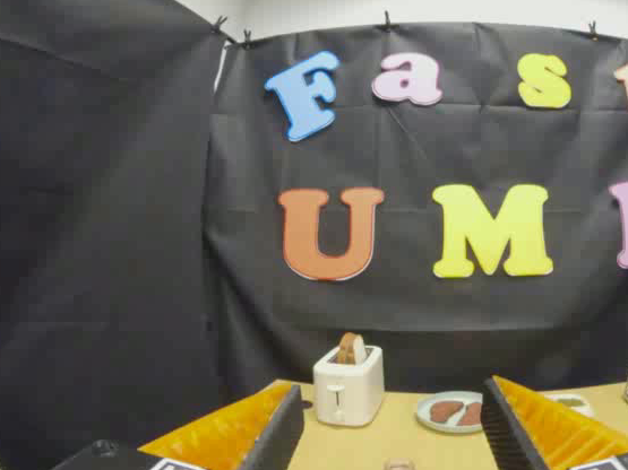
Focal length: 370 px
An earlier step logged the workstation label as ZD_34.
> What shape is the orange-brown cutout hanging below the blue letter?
It is shaped like a capital letter U.
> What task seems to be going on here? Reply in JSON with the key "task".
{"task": "preparing food, possibly a breakfast or sandwich"}
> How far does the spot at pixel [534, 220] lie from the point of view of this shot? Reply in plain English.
The range from the camera to the spot at pixel [534, 220] is 89.5 cm.
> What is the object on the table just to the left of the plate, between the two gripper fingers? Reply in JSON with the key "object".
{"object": "white toaster"}
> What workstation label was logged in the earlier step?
The workstation label logged was ZD_34.
